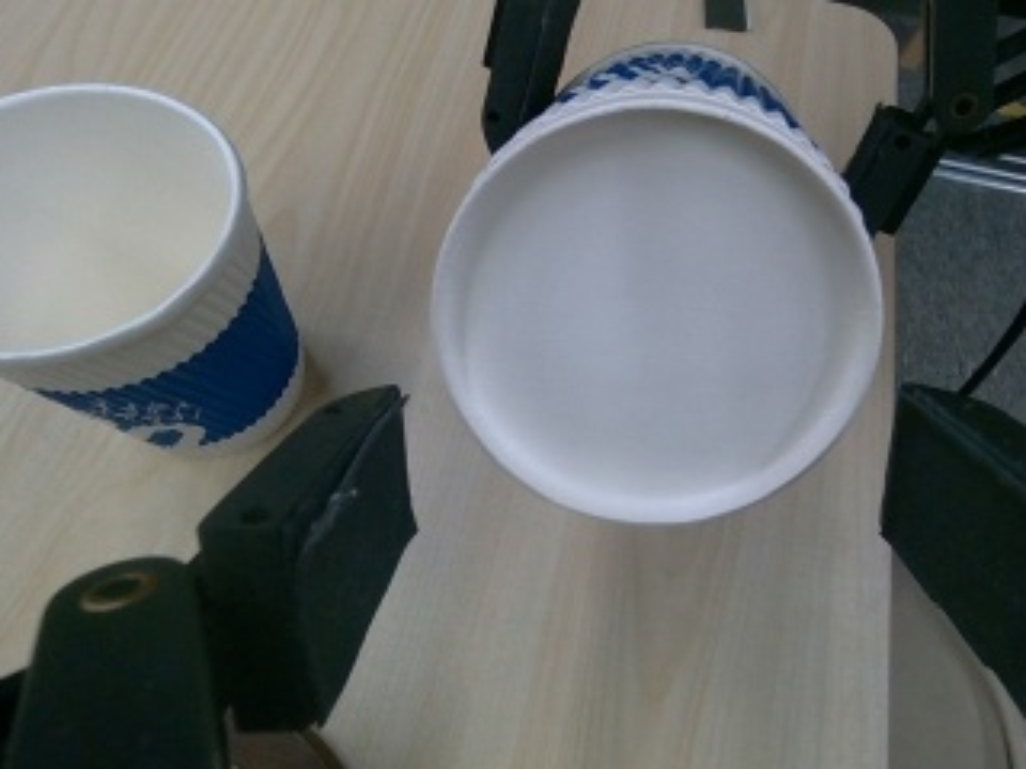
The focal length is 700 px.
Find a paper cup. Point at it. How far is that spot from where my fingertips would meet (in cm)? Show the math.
Where the fingertips would meet: at (640, 431), depth: about 11.4 cm
Paper cup: at (91, 283), depth: about 20.9 cm
Ahead = object depth - fingertip depth = 20.9 - 11.4 = 9.5 cm
Right of the fingertips: about -15.8 cm
Down from the fingertips: about -3.8 cm
Distance = sqrt(ahead^2 + right^2 + down^2) = sqrt(9.5^2 + (-15.8)^2 + (-3.8)^2) = 18.8 cm
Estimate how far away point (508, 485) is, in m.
0.230
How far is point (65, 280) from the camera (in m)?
0.202
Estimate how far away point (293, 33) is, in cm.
31.3
